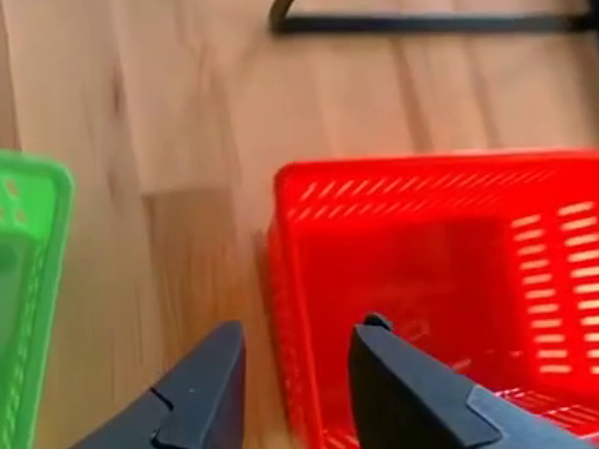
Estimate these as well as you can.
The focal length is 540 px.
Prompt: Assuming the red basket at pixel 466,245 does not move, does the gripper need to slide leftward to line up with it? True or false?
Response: False.

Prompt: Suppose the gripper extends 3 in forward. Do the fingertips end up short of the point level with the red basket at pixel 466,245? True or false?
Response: True.

